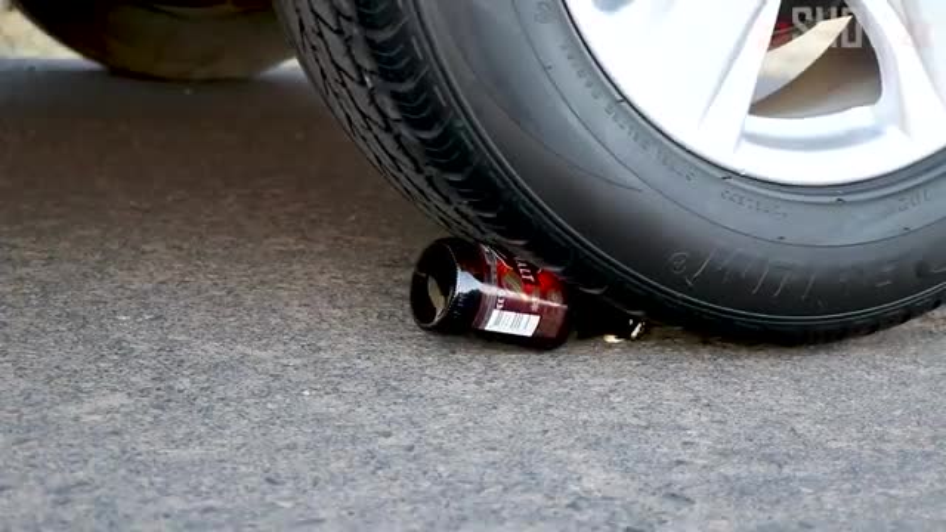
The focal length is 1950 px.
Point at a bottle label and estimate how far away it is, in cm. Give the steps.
Location: (519, 299)
Opposite edges: (481, 249), (560, 330)
Span in pixels = √((560 - 481)² + (330 - 249)²) = 113 px
True span ≈ 7.4 cm
Depth = focal length · true span / span in pixels = 1950 · 7.4 / 113 = 127.7 cm
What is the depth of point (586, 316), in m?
1.303
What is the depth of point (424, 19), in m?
1.176
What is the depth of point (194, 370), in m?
1.216
